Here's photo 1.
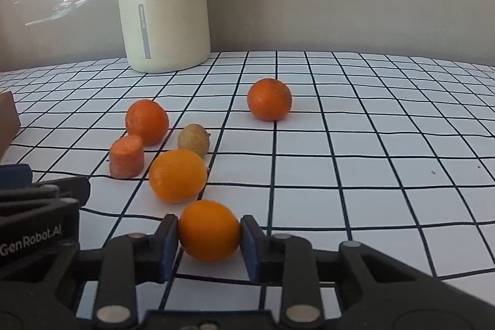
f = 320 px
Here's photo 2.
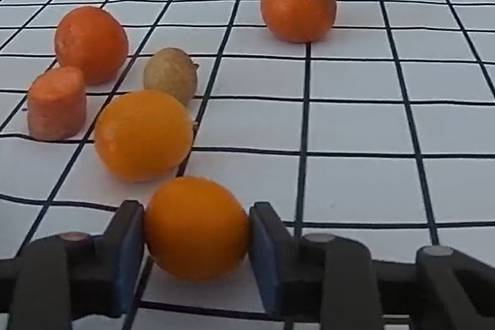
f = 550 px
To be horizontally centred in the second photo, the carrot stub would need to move right.
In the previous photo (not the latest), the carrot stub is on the left.
